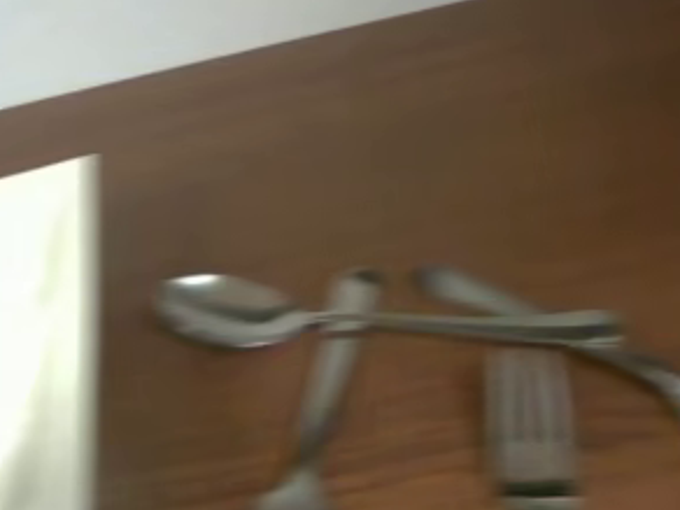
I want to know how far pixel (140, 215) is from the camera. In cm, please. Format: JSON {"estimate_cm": 43.4}
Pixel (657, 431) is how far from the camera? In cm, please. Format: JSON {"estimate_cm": 28.7}
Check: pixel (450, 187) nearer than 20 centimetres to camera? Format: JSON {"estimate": false}
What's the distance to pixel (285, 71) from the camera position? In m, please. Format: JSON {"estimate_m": 0.564}
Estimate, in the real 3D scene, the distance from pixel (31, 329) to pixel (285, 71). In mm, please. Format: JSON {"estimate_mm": 326}
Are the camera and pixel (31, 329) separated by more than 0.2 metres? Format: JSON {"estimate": true}
